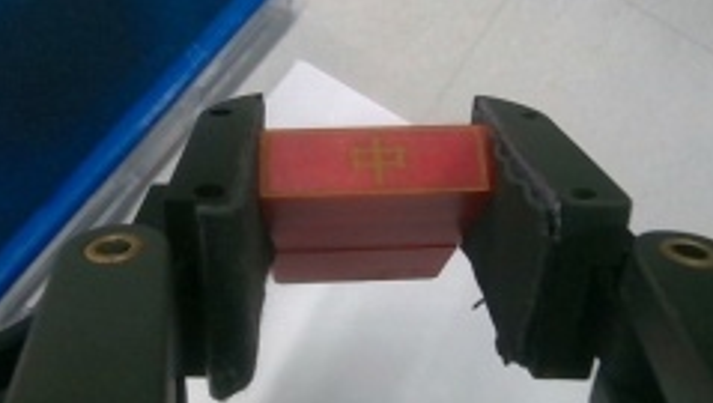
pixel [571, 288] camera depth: 0.073 m
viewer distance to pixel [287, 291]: 0.171 m
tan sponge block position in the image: not visible
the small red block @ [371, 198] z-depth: 0.080 m
